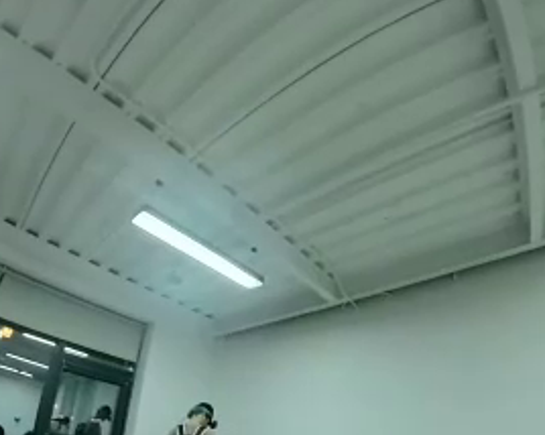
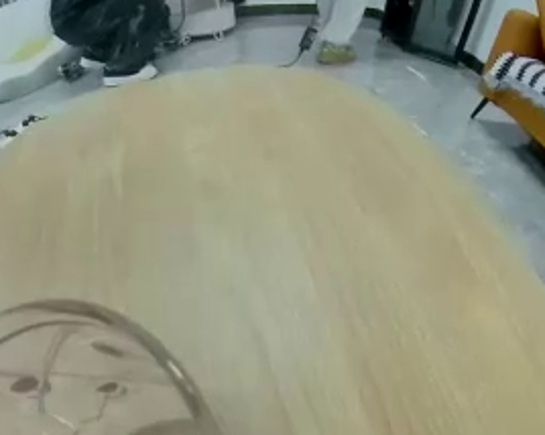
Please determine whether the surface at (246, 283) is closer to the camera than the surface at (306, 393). Nope.
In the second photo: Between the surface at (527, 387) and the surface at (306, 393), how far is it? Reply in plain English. Taking depth into account, the surface at (306, 393) and the surface at (527, 387) are 0.13m apart.
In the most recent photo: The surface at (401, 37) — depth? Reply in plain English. The camera sees the surface at (401, 37) at a depth of 2.00m.
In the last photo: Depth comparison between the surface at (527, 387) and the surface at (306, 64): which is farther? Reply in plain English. Depth comparison of the surface at (527, 387) and the surface at (306, 64): the farther is the surface at (306, 64).
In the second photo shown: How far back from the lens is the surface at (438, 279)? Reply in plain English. Judging by eye, the surface at (438, 279) is 0.17m from the camera.
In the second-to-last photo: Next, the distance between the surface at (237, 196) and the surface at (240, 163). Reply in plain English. In the real scene, the surface at (237, 196) and the surface at (240, 163) are separated by 0.29m, point to point.
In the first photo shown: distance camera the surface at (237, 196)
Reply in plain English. The depth of the surface at (237, 196) is 2.24m.
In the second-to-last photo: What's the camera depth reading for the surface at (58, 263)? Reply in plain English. The camera sees the surface at (58, 263) at a depth of 2.78m.
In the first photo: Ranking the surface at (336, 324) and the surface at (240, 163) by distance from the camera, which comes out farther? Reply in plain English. Measured from the camera, the farther of the surface at (336, 324) and the surface at (240, 163) is the surface at (336, 324).
